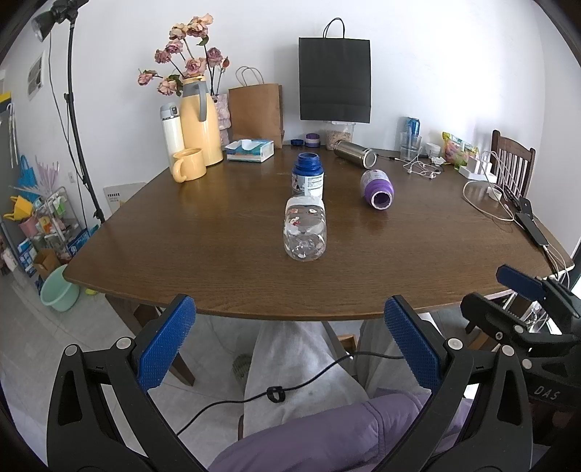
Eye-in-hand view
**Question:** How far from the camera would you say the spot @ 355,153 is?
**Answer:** 0.638 meters

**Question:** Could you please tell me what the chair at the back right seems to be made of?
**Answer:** The chair seems to be made of dark wood.

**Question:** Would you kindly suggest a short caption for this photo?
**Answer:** Robot gripper facing a cluttered brown table

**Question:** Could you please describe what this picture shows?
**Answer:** A black gripper with blue-tipped fingers faces a large brown table holding assorted containers, bags and pink flowers in a white-walled room.

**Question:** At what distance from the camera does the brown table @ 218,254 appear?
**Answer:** 0.335 meters

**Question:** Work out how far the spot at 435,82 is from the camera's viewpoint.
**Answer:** 0.653 meters

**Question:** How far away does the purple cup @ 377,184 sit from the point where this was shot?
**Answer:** 0.410 meters

